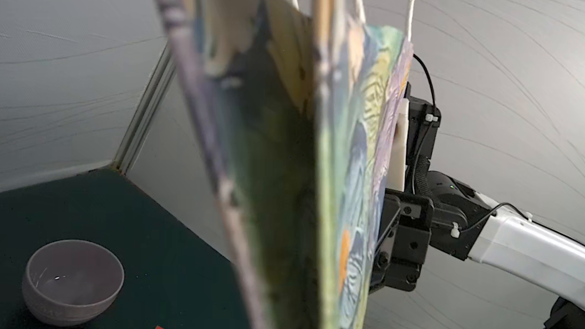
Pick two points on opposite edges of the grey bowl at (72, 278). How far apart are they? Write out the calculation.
True size ≈ 11.4 cm
Edge pixels: (72, 239), (72, 325)
Size in the image = 325 - 239 = 86 px
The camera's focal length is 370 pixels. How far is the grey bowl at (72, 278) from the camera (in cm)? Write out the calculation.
Distance from the camera = focal length · true size / size in the image = 370 · 11.4 / 86 = 49.0 cm
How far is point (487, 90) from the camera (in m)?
0.714
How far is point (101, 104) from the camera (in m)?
0.734
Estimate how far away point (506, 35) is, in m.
0.697
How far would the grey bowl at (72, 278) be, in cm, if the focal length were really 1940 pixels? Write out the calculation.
Distance from the camera = focal length · true size / size in the image = 1940 · 11.4 / 86 = 257.2 cm
